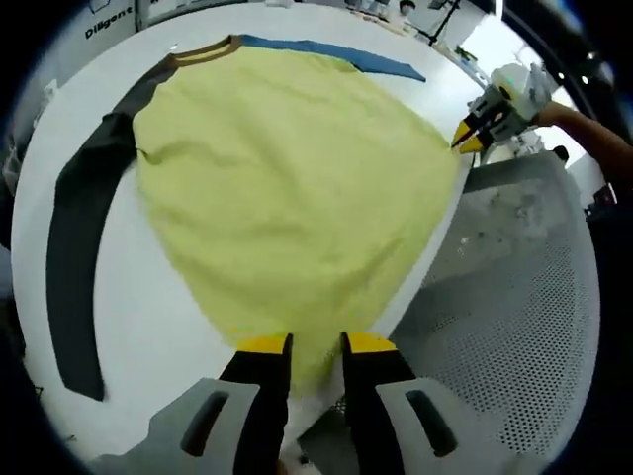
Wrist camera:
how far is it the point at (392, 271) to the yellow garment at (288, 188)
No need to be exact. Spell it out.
Ten centimetres

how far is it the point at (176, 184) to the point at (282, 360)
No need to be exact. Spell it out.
Fourteen centimetres

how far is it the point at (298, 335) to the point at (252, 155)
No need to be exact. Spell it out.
Fourteen centimetres

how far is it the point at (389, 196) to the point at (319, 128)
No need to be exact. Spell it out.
Nine centimetres

